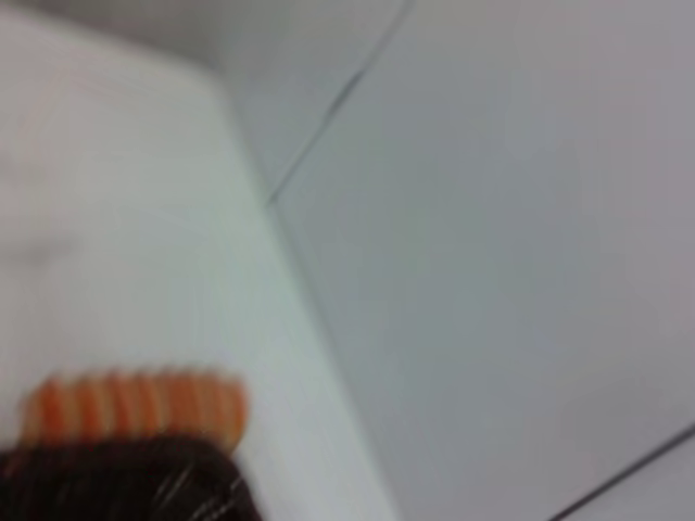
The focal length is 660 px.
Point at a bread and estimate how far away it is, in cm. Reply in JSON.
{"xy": [136, 405], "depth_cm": 42.4}
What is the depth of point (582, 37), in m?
0.42
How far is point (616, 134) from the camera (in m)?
0.40
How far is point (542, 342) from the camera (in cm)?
43.1
